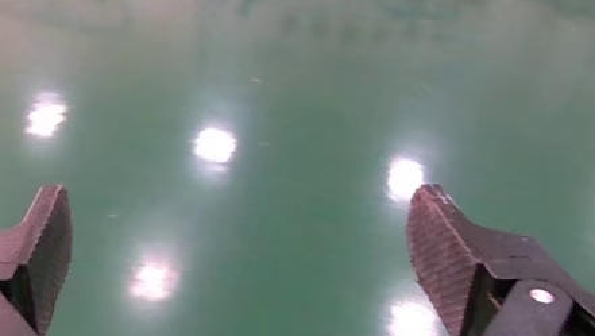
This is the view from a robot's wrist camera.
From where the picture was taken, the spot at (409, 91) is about 2.78 m away.
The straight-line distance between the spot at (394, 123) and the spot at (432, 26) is 1.17 m.
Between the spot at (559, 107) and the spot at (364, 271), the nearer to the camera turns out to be the spot at (364, 271).
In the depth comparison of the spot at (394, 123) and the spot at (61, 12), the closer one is the spot at (394, 123).
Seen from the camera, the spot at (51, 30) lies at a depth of 2.87 m.
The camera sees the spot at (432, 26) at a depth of 3.45 m.
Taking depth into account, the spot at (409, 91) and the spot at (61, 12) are 1.86 m apart.
